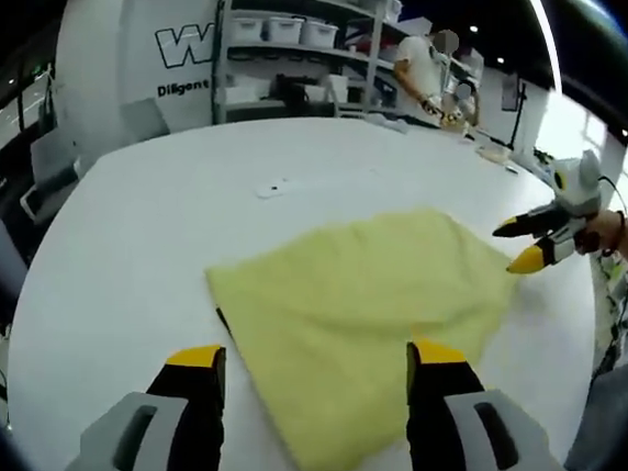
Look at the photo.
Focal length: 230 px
Looking at this photo, what's the depth of the white round table at [176, 211] in centimetres? A rough figure will do. -> 30 centimetres.
If I drew a straight line from the white round table at [176, 211] to the pale yellow folded cloth garment at [362, 310], how long would it be in centimetres? A rough figure will do. -> 29 centimetres.
What's the range from the camera to the pale yellow folded cloth garment at [362, 310] in centimetres? A rough figure will do. -> 19 centimetres.
